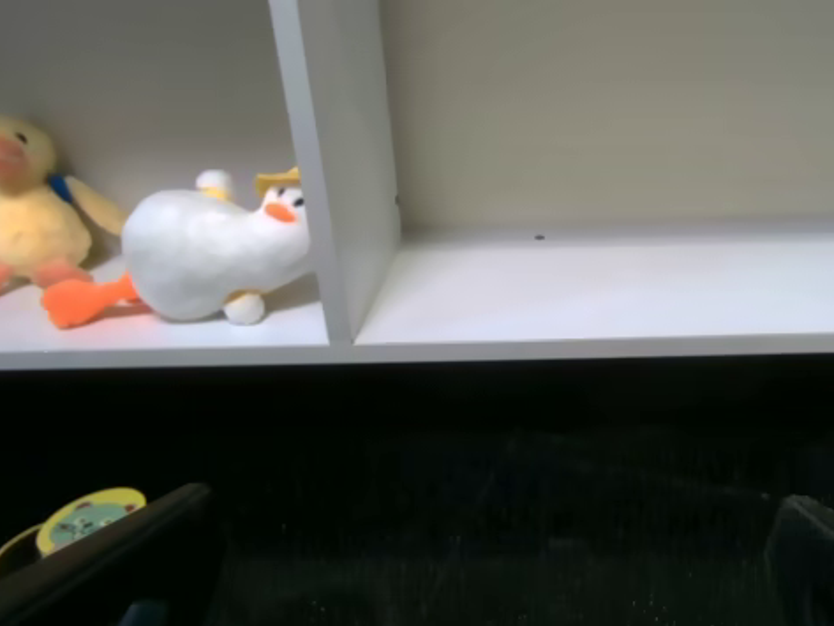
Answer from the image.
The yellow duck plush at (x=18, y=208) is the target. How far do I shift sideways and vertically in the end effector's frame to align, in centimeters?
32.3 centimeters left and 4.0 centimeters down
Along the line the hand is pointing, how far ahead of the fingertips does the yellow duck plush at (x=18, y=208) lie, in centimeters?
29.2 centimeters
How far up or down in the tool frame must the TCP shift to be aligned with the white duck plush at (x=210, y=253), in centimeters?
4.7 centimeters down
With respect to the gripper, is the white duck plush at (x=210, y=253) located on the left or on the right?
left
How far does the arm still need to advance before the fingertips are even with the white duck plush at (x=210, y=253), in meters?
0.234 meters
